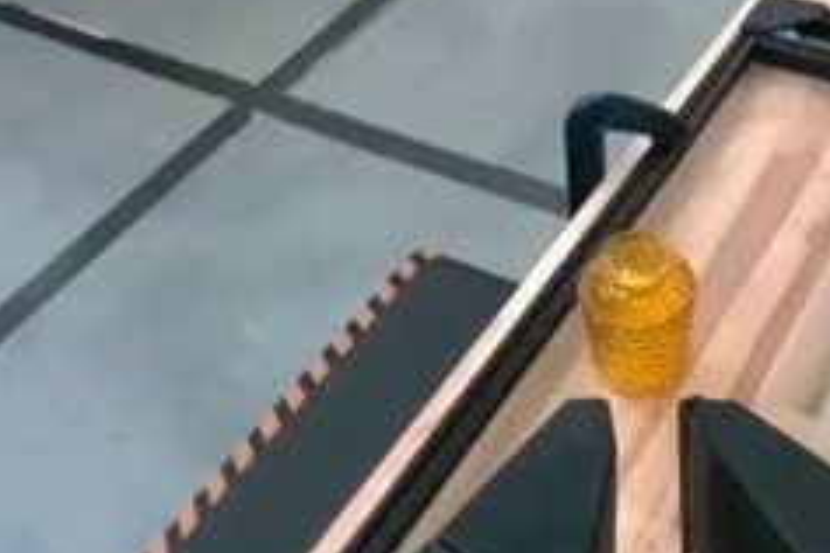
[INFO] the yellow vase seen at <635, 295> grip opening: 7 cm.
[INFO] real length of the yellow vase seen at <635, 295>: 11 cm.
